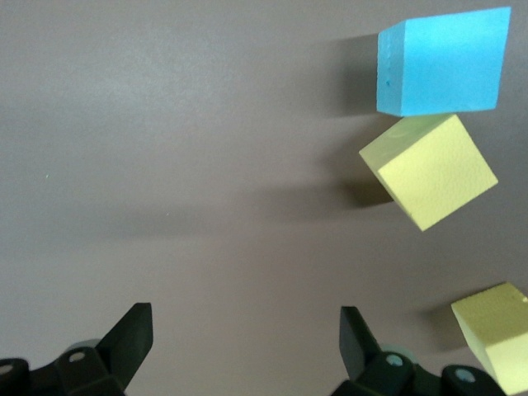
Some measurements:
Operator: Give me the depth of the blue block @ (439,62).
A) 0.047 m
B) 0.096 m
C) 0.198 m
D) 0.405 m
Robot: C) 0.198 m
Operator: Is the width of the yellow block @ (426,160) above 0.03 m?
A) No
B) Yes
Robot: B) Yes
